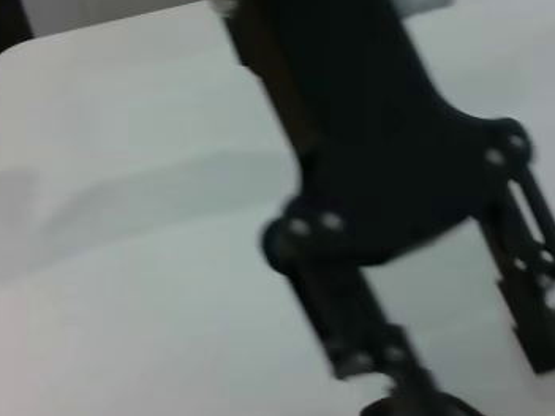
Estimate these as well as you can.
Let me know whether the point at (103, 165) is farther from the camera than 20cm.
yes
Let me know whether the point at (282, 397) is farther from the camera than 20cm.
yes
Let me know whether the point at (225, 45) is farther from the camera than 30cm.
yes
Let me know whether the point at (533, 73) is farther from the camera than 100cm.
no
Let me know whether the point at (481, 19) is farther from the camera than 40cm.
yes
